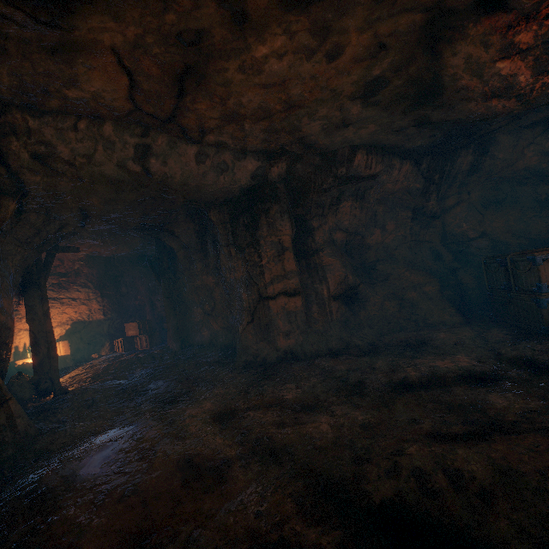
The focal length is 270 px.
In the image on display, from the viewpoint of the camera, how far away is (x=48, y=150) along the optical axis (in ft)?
14.7

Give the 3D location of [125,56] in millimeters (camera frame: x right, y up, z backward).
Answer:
(-1956, 2869, -3607)

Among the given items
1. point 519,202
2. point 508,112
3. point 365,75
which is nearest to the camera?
point 365,75

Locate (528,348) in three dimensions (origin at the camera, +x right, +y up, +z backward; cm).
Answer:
(459, -134, -495)

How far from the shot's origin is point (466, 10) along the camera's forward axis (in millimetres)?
3572

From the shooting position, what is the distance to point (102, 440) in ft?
13.1

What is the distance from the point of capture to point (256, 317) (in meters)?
7.01

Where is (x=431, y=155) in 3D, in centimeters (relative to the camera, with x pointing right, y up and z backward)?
(473, 357, -824)

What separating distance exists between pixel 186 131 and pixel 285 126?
2011 mm

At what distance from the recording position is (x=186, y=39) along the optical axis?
11.6 feet

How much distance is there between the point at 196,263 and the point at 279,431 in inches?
270

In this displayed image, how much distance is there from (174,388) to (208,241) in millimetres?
4523

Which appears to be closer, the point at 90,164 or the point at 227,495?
the point at 227,495

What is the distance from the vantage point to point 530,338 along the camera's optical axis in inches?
226

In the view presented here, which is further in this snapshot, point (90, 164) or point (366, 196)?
point (366, 196)

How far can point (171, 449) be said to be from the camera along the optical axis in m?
3.52

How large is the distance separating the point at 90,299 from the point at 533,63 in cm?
1557

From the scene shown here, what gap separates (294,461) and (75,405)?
5.66 metres

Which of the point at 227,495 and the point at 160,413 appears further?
the point at 160,413

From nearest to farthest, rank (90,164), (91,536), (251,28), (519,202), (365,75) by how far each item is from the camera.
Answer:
(91,536) → (251,28) → (365,75) → (90,164) → (519,202)

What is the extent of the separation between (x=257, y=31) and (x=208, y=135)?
92.5 inches

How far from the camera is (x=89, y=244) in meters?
9.81

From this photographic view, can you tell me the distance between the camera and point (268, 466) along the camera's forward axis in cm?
303
